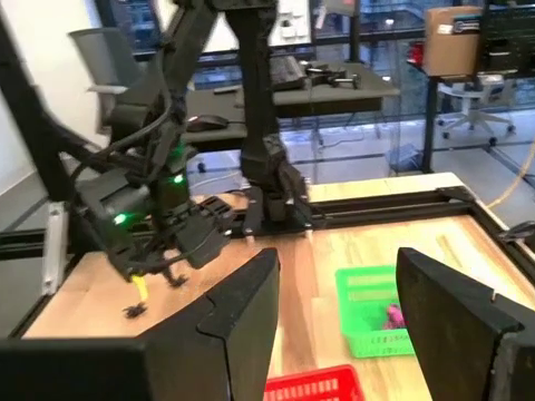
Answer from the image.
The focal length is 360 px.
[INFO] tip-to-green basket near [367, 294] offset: right by 0.069 m, then down by 0.242 m, then forward by 0.325 m
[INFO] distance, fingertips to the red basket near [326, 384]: 0.302 m
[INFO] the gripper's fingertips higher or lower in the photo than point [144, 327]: higher
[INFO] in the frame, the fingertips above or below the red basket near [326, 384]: above
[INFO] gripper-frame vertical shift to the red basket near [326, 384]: down by 0.245 m
